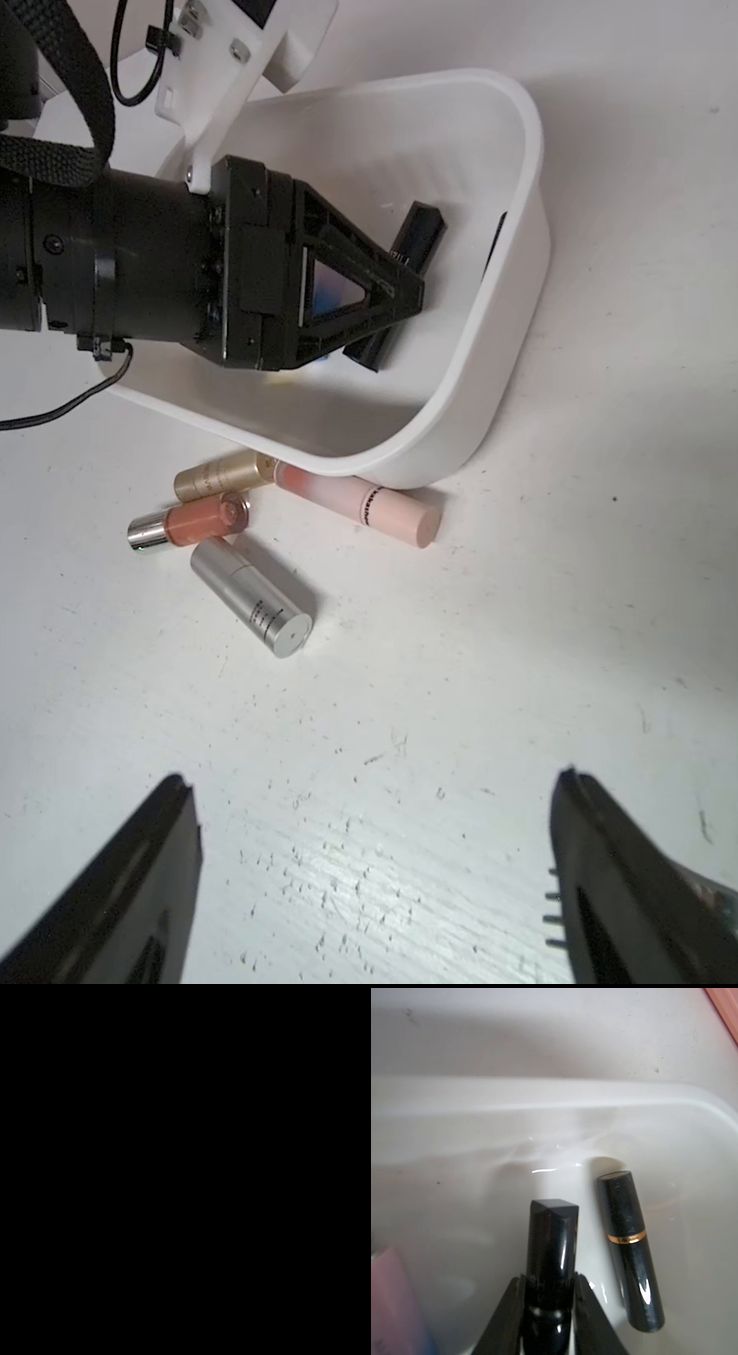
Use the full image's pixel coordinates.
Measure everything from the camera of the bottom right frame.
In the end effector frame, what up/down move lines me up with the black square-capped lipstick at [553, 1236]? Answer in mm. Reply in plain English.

Estimate: 35 millimetres up.

